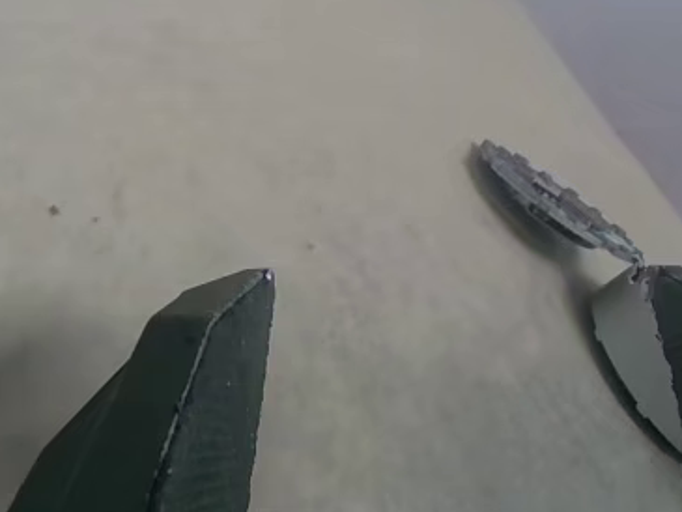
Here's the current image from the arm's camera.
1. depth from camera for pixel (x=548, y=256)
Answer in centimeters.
32.6 cm
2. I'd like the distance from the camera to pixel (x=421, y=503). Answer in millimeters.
176 mm
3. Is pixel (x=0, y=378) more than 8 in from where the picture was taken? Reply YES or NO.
NO
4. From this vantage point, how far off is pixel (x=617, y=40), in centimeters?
89.2 cm
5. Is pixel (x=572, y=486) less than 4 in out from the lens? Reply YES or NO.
NO
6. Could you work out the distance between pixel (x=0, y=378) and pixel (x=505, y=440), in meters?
0.143 m
